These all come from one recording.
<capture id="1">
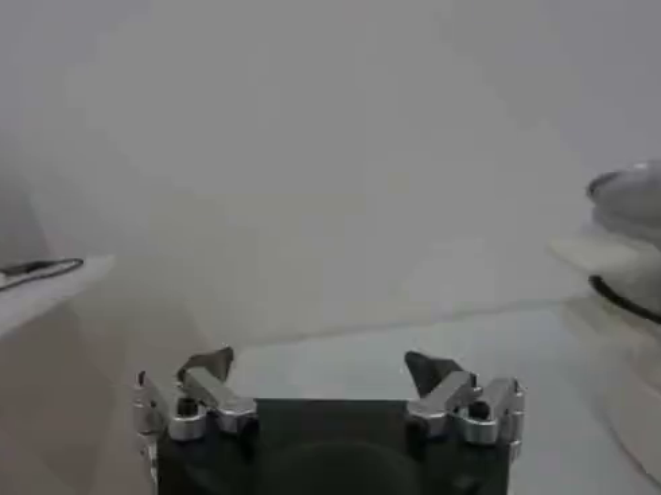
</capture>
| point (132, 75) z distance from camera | 25 inches |
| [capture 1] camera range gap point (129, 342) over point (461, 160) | 5 inches |
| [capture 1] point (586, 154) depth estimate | 24 inches |
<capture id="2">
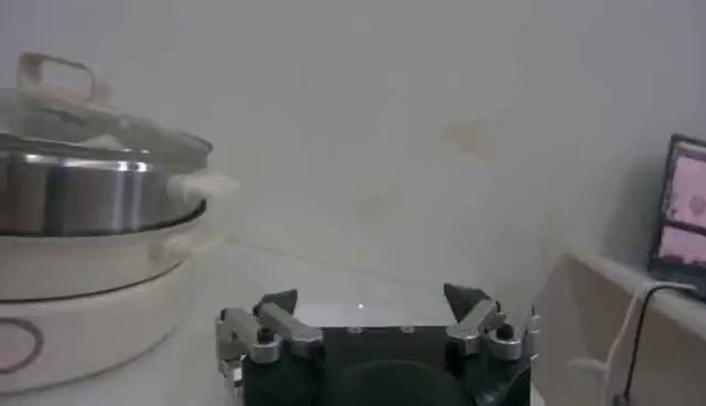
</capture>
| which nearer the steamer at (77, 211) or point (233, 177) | The steamer at (77, 211) |
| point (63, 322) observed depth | 12 inches |
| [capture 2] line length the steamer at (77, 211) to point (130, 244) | 2 inches |
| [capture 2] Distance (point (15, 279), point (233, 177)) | 18 inches |
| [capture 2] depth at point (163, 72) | 26 inches |
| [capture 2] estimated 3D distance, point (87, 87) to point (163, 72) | 6 inches |
